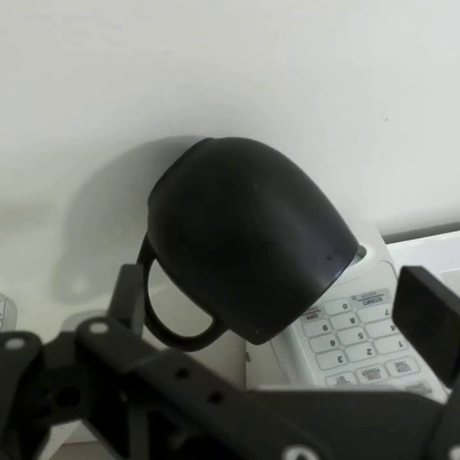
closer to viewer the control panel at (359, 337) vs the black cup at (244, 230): the black cup
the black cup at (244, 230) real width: 13.6 cm
